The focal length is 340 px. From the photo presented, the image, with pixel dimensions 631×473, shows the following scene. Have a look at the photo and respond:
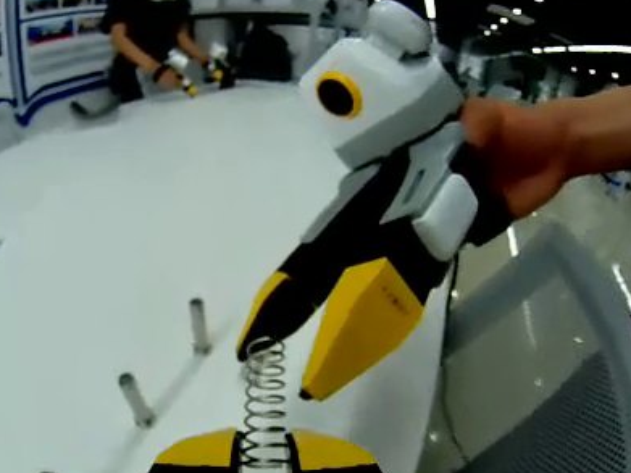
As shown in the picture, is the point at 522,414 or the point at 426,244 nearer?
the point at 426,244

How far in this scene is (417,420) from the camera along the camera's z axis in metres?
0.246

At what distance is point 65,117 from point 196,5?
137.2cm

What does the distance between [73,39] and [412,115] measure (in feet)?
8.444

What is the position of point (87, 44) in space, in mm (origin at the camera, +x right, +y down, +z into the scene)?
(-1516, -1443, 1759)

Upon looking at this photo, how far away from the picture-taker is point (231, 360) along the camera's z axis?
10.71 inches

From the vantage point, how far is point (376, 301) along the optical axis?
4.66 inches

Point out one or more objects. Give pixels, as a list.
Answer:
- small coil spring (263,394)

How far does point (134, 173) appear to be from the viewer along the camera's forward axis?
0.571 m

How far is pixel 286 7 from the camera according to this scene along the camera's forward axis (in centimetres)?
193.0

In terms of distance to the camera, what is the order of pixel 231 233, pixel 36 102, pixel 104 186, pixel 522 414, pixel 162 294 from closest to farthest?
1. pixel 522 414
2. pixel 162 294
3. pixel 231 233
4. pixel 104 186
5. pixel 36 102

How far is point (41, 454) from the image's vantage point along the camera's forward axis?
6.06 inches

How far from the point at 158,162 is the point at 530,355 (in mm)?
679

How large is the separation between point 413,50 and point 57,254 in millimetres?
444

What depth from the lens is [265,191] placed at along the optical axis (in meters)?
0.554

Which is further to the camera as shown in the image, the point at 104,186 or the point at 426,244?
the point at 104,186

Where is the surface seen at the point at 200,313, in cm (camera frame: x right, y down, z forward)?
(-8.8, 5.9, 24.8)

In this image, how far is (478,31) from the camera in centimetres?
492.8
